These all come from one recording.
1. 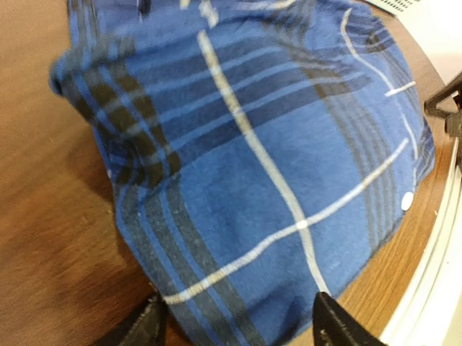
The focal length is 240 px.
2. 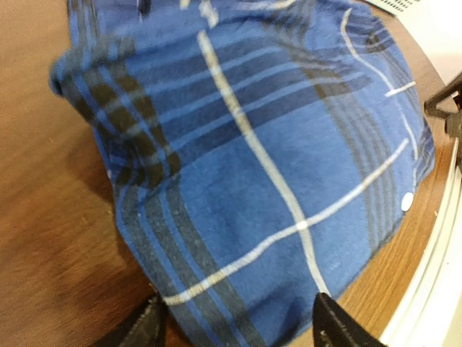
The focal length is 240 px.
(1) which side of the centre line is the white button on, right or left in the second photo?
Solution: right
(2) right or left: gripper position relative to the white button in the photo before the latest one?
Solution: left
